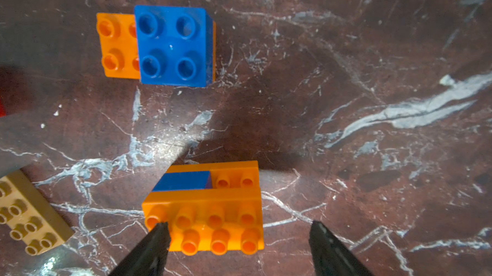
### In a straight line, how far is the blue brick at (175, 36) from the fingertips? Report lengths in centimetres.
9.3

